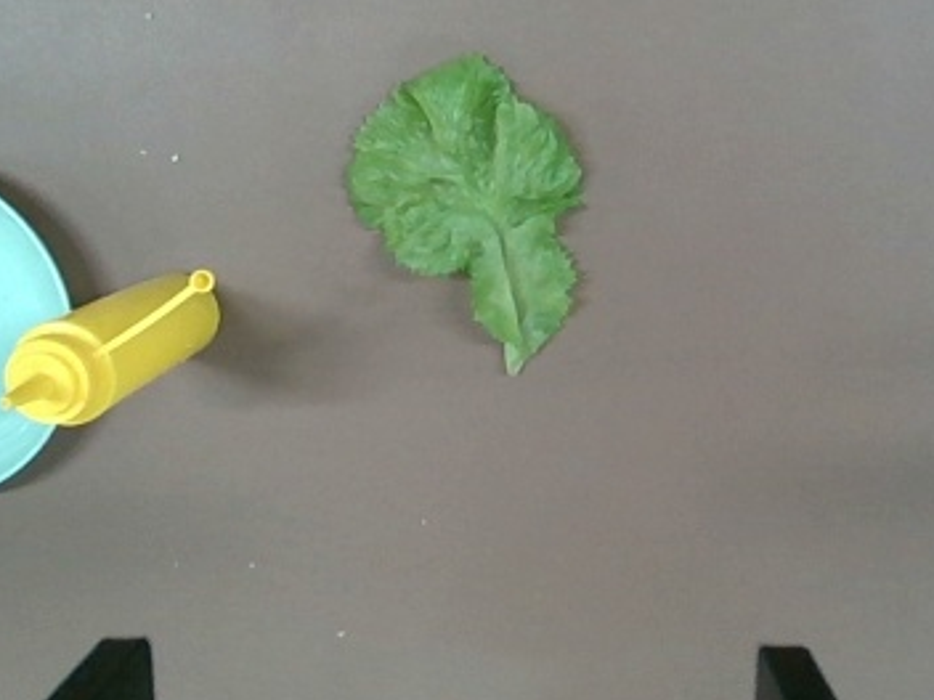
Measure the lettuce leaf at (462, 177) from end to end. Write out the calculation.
True size ≈ 14.4 cm
Endpoints: (385, 100), (575, 290)
Size in the image = √((575 - 385)² + (290 - 100)²) = 269 px
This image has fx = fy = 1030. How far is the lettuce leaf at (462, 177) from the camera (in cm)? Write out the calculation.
Depth = focal length · true size / size in the image = 1030 · 14.4 / 269 = 55.1 cm
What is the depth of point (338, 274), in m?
0.574
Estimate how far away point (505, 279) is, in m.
0.553
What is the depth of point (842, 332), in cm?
56.7
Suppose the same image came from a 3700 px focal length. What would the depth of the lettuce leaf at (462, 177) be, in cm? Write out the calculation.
Depth = focal length · true size / size in the image = 3700 · 14.4 / 269 = 198.1 cm
